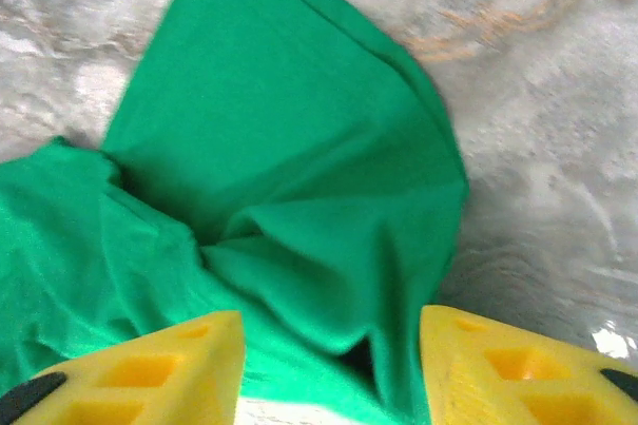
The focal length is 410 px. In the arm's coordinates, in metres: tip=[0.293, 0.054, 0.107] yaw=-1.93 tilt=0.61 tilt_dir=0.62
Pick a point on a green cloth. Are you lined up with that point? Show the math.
Green cloth: at (275, 179)
Going straight down, the gripper lands at: (437, 236)
Gap right in the image ≈ -0.084 m
Gap up in the image ≈ 0.019 m
Image right, in the arm's axes = (cos(yaw), sin(yaw)) = (cos(-1.93), sin(-1.93)) = (-0.352, -0.936)
Image up, in the arm's axes = (-sin(yaw), cos(yaw)) = (0.936, -0.352)
Move = gap right * image right + gap up * image up = -0.084 * (-0.352, -0.936) + 0.019 * (0.936, -0.352) = (0.047, 0.072) m
Target = tip + move = (0.293, 0.054) + (0.047, 0.072) = (0.340, 0.126) m
Distance to move = sqrt(0.047^2 + 0.072^2) = 0.086 m
Lined up (within 0.02 m)? 0.086 >= 0.02, so no
